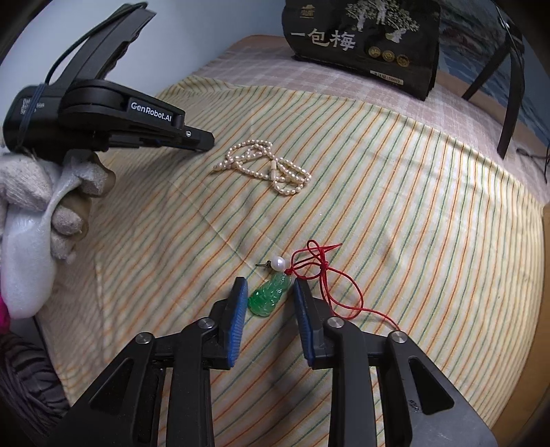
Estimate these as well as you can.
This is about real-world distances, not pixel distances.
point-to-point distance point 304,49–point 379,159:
243 millimeters
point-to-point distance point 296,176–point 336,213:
39 millimeters
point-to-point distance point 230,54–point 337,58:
250 millimeters
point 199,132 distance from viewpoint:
164 millimeters
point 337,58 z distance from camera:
214 millimeters
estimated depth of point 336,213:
133 millimeters
